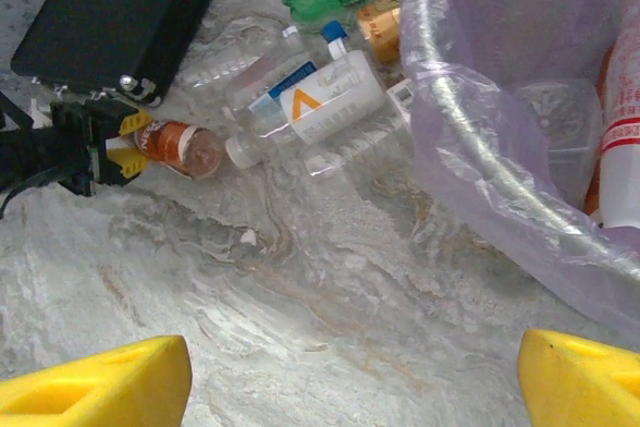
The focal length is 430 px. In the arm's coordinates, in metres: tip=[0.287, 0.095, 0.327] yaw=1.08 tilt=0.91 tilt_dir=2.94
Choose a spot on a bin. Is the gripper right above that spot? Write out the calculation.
Bin: at (479, 138)
Going straight down, the gripper lands at: (476, 370)
Error right in the picture ≈ 0.032 m
Error up in the picture ≈ 0.063 m
Picture right, in the arm's axes = (cos(yaw), sin(yaw)) = (cos(1.08), sin(1.08)) = (0.471, 0.882)
Picture up, in the arm's axes = (-sin(yaw), cos(yaw)) = (-0.882, 0.471)
Move = error right · picture right + error up · picture up = 0.032 · (0.471, 0.882) + 0.063 · (-0.882, 0.471) = (-0.040, 0.058) m
New position = tip + move = (0.287, 0.095) + (-0.040, 0.058) = (0.247, 0.153) m
Distance to move = √((-0.040)² + 0.058²) = 0.070 m
Lined up (within 0.02 m)? 0.070 ≥ 0.02, so no
